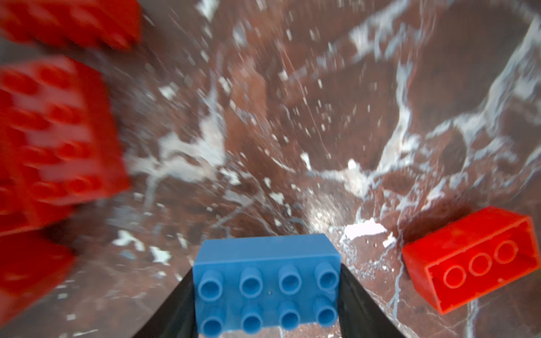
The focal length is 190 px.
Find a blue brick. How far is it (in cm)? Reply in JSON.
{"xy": [265, 282], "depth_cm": 7.9}
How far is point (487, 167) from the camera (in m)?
0.12
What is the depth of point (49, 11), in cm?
7.8
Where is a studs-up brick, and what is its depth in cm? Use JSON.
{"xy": [61, 147], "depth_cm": 8.9}
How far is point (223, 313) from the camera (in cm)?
7.7
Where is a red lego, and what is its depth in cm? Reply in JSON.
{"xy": [481, 252], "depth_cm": 10.8}
